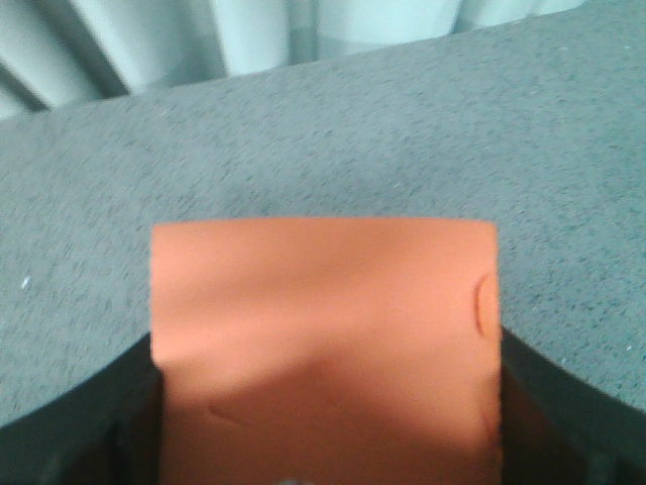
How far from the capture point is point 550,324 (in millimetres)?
329

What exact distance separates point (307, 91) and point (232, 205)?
11.0 cm

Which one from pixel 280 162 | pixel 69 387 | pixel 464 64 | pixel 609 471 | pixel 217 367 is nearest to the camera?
pixel 609 471

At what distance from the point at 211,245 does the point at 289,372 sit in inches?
0.99

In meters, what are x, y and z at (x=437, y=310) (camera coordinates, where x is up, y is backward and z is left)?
(-0.015, -0.084, -0.019)

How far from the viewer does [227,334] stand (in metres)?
0.08

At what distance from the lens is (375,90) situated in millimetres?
389

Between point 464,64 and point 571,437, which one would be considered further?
point 464,64

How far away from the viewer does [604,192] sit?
362 millimetres

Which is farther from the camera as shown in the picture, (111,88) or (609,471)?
(111,88)

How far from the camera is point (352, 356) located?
0.08 meters

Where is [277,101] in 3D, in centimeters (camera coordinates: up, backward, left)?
(9.2, -38.5, 3.6)

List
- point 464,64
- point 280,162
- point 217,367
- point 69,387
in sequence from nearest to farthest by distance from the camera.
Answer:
point 217,367 → point 69,387 → point 280,162 → point 464,64

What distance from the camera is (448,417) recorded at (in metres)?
0.08

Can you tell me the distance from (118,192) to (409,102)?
227mm

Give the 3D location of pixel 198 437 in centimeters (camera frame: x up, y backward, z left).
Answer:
(-3.6, -8.2, 2.1)

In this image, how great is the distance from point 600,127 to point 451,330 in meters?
0.36

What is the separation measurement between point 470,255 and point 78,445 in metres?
0.07

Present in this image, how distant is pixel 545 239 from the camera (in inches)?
13.75

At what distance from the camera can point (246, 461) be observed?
0.266 ft

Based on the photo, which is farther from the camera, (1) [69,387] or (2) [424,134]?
(2) [424,134]

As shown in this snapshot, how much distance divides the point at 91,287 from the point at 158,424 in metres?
0.28

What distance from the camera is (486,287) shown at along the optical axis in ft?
0.28
